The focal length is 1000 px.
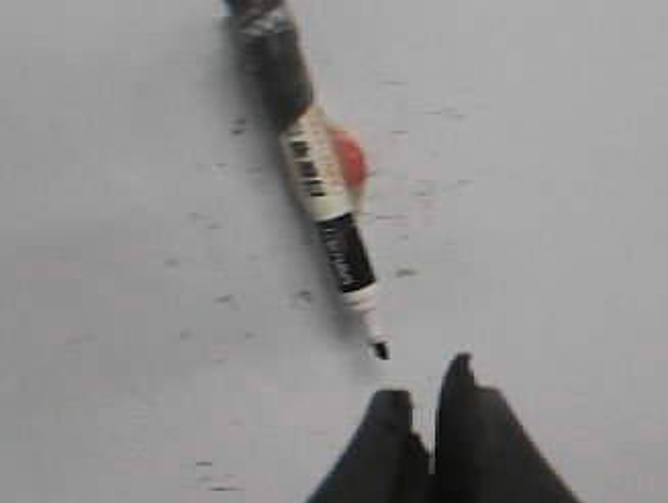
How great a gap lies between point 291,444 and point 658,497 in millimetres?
152

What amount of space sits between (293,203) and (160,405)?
0.312 feet

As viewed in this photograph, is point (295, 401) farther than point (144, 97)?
Yes

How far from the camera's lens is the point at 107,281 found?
38.6 centimetres

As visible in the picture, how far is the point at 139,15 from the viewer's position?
0.361 meters

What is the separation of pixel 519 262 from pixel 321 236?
0.262 ft

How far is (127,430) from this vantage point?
40.1cm

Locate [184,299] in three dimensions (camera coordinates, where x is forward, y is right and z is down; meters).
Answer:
(0.387, -0.056, 0.018)

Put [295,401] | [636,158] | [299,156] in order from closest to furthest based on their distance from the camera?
[299,156] → [636,158] → [295,401]

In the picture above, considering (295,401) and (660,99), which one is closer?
(660,99)

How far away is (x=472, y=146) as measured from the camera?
1.213 feet

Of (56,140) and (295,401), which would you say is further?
(295,401)

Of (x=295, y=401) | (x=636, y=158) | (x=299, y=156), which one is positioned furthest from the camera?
(x=295, y=401)

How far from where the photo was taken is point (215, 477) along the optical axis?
40.6cm

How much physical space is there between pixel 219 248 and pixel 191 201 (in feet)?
0.067

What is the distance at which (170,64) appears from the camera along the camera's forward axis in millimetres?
365

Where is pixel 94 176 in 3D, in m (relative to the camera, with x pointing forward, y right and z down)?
(0.376, -0.086, -0.027)

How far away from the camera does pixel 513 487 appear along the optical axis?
0.315 ft

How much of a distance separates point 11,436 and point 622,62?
0.890ft

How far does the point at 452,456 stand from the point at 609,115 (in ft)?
0.909

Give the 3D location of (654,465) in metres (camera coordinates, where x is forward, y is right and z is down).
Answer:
(0.399, 0.130, 0.087)

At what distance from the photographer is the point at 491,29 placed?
0.359 meters

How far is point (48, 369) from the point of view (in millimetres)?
395
